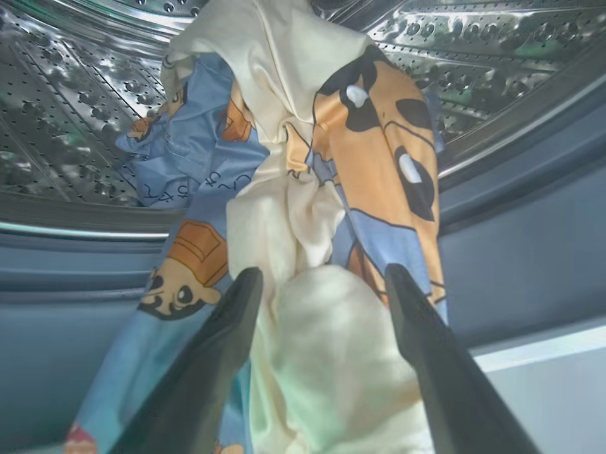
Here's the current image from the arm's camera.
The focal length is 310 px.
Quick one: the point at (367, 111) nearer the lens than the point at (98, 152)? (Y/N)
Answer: Y
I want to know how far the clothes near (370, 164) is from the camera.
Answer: The camera is 148 millimetres from the clothes near (370, 164).
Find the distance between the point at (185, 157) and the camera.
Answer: The depth is 212 millimetres.
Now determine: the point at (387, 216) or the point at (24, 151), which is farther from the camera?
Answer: the point at (24, 151)
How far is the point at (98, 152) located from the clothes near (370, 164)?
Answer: My estimate is 250 millimetres.
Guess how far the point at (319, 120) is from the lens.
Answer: The camera is 174 millimetres from the point at (319, 120).
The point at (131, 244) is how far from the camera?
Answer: I'd estimate 167 millimetres.
